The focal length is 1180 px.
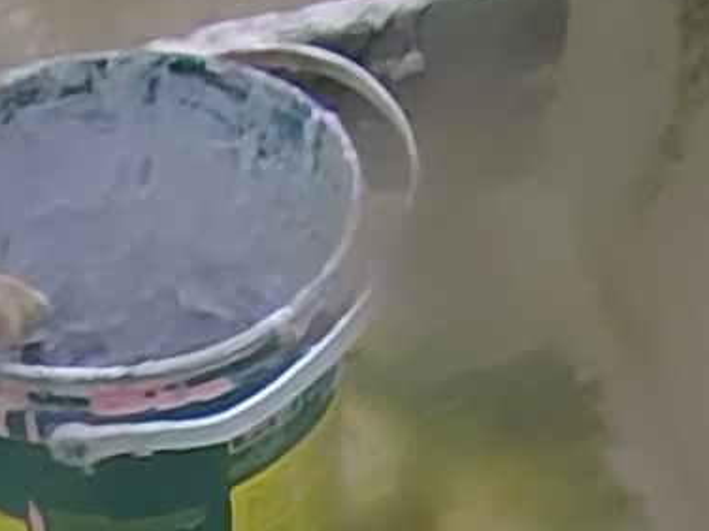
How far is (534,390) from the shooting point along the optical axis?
59.9 centimetres

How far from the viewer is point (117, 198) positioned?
486mm

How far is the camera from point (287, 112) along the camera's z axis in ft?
1.43

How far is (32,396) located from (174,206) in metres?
0.18

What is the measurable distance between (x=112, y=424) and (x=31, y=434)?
2.6 centimetres

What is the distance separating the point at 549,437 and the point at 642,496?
4.9 centimetres

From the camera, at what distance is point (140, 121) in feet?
1.52

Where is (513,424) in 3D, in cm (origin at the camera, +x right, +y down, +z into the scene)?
(7.3, 7.6, 58.6)

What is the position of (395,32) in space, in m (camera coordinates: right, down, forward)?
(0.050, -0.334, 1.768)

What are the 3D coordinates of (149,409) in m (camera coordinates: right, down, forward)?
(-0.058, 0.041, 0.331)

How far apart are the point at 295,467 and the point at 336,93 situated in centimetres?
13.3

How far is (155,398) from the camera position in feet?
1.09

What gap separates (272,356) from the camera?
34.5 cm

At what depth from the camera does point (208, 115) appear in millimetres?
457

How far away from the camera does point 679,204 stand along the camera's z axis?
0.55m

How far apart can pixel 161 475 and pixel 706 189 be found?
0.898 feet

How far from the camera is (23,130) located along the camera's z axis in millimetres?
446

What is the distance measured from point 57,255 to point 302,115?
133 mm
